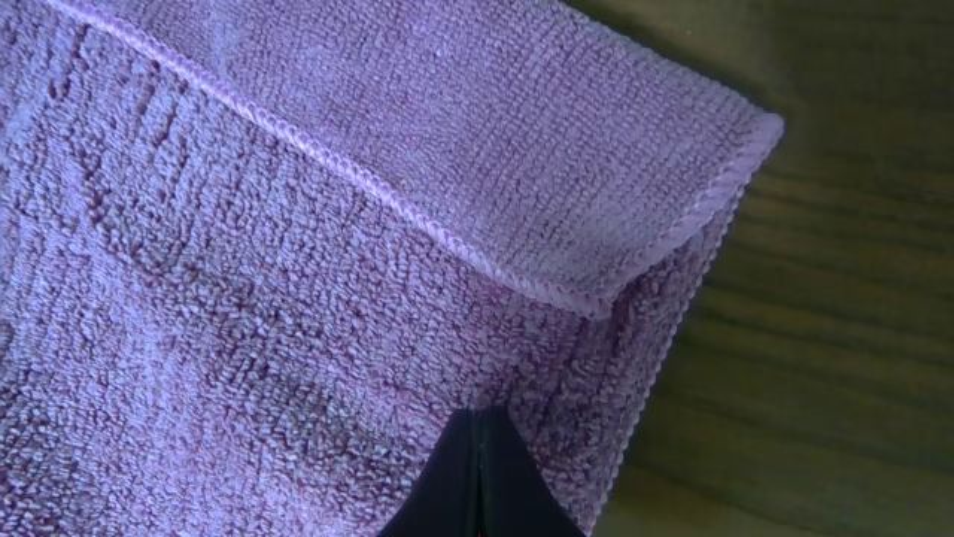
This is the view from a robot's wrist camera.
Figure out the distance from the fingertips to the purple cloth at <365, 208>. Answer in m.
Answer: 0.055 m
